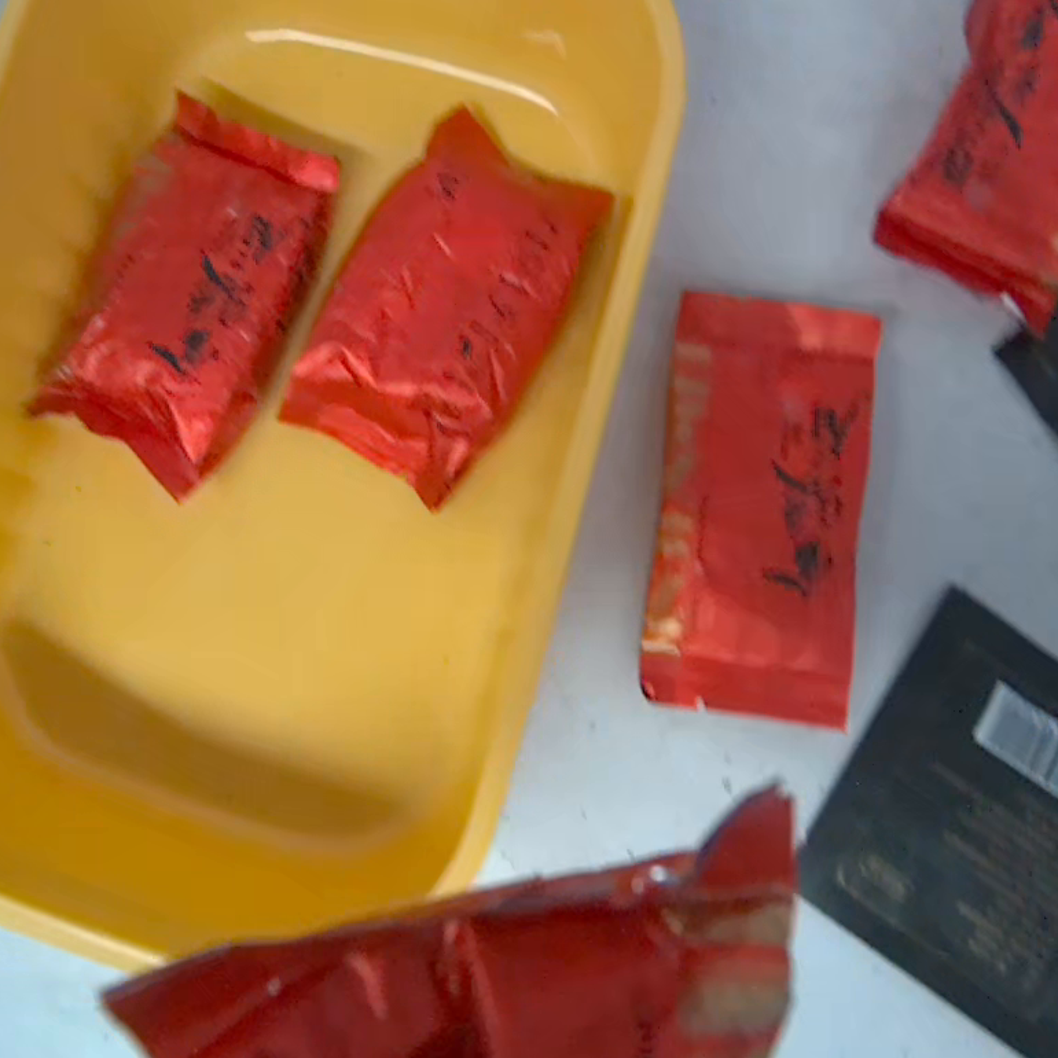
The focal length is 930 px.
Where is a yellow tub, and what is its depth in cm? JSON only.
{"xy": [155, 723], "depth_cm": 26.0}
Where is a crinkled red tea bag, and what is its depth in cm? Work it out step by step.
Location: (210, 259)
Opposite edges: (126, 444), (261, 132)
Size in pixels = √((261 - 126)² + (444 - 132)²) = 340 px
Physical size ≈ 9.1 cm
Distance = focal length × physical size / size in pixels = 930 × 9.1 / 340 = 24.9 cm
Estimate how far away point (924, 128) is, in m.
0.273
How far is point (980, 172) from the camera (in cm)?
24.8
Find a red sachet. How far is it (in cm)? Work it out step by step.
Location: (768, 414)
Opposite edges: (740, 712), (785, 303)
Size in pixels = √((785 - 740)² + (712 - 303)²) = 411 px
Physical size ≈ 10.5 cm
Distance = focal length × physical size / size in pixels = 930 × 10.5 / 411 = 23.8 cm
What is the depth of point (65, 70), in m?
0.241
